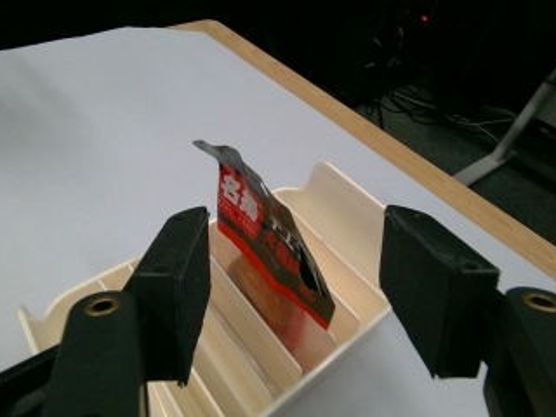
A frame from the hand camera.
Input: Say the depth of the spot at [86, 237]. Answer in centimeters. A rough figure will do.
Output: 33
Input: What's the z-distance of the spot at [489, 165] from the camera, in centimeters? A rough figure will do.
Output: 162
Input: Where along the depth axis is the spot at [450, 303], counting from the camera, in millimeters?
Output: 72
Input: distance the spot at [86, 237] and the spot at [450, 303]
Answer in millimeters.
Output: 331
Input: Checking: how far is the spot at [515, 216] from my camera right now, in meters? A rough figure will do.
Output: 1.45
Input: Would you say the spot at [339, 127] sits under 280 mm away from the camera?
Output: nope
